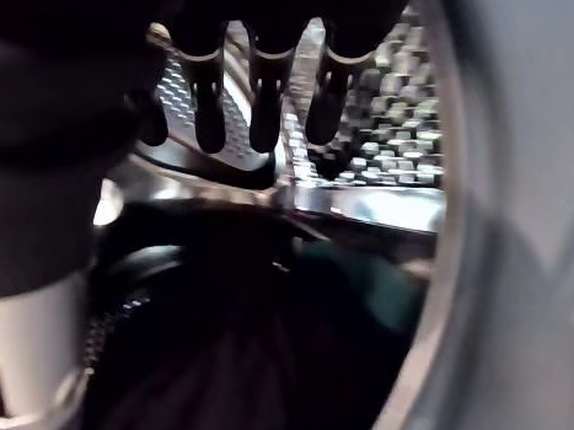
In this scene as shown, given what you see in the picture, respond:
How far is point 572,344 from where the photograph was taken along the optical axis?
106 mm

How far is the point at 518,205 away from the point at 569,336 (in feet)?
0.12

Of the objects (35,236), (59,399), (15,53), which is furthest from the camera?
(59,399)

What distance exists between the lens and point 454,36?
11.3 cm

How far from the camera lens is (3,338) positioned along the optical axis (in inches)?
2.98

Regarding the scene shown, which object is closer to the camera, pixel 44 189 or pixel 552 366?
pixel 44 189

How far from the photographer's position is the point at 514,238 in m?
0.11

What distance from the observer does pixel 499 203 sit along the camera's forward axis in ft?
0.37

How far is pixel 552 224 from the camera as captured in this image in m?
0.11

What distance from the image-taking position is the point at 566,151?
4.31 inches

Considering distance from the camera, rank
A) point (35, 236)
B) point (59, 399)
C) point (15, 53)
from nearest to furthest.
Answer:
point (15, 53)
point (35, 236)
point (59, 399)

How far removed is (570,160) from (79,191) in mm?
121

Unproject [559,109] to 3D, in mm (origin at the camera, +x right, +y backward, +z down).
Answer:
(73, -109, -28)

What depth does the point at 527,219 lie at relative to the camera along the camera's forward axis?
0.365 ft

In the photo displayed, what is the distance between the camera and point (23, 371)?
0.273ft

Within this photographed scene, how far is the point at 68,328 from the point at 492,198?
0.378 feet

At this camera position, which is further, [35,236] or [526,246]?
[526,246]

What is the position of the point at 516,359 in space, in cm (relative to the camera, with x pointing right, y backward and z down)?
(6.3, -10.9, 4.0)

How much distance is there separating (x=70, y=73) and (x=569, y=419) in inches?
5.33

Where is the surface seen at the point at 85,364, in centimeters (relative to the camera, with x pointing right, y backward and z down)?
(-5.3, -9.8, 3.9)
